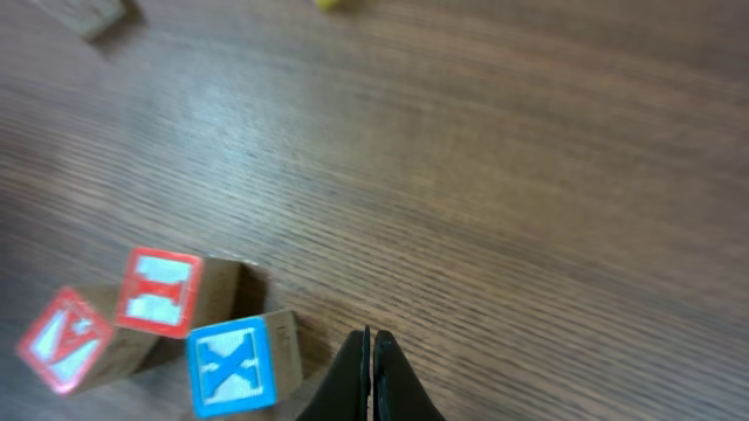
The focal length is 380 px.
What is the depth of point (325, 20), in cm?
19.0
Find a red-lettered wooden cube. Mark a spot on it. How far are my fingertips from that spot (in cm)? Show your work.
Where the fingertips would meet: pixel (370, 348), depth ≈ 9.5 cm
Red-lettered wooden cube: pixel (178, 290), depth ≈ 13.9 cm
Ahead = object depth − fingertip depth = 13.9 − 9.5 = 4.4 cm
Right of the fingertips ≈ -7.0 cm
Down from the fingertips ≈ -0.5 cm
Straight-line distance = √(ahead² + right² + down²) = √(4.4² + (-7.0)² + (-0.5)²) = 8.3 cm
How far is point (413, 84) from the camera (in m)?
0.176
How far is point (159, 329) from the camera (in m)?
0.137
